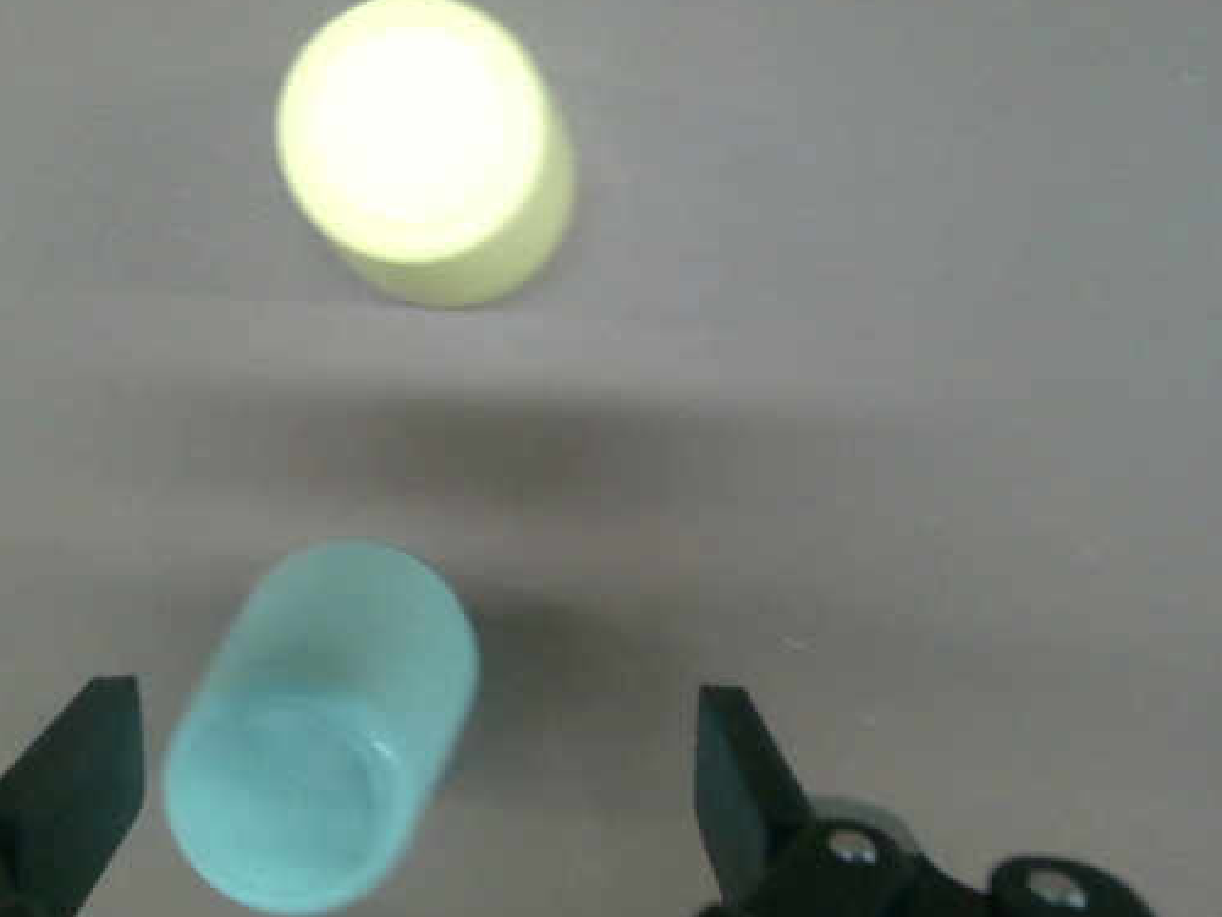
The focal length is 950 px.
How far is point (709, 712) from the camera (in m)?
0.138
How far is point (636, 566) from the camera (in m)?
0.282
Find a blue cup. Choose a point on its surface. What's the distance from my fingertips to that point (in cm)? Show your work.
Where the fingertips would meet: pixel (427, 707), depth ≈ 16.4 cm
Blue cup: pixel (314, 744), depth ≈ 20.2 cm
Forward = object depth − fingertip depth = 20.2 − 16.4 = 3.8 cm
Right of the fingertips ≈ -2.7 cm
Down from the fingertips ≈ 2.2 cm
Distance = √(forward² + right² + down²) = √(3.8² + (-2.7)² + 2.2²) = 5.2 cm
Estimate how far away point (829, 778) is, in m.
0.283
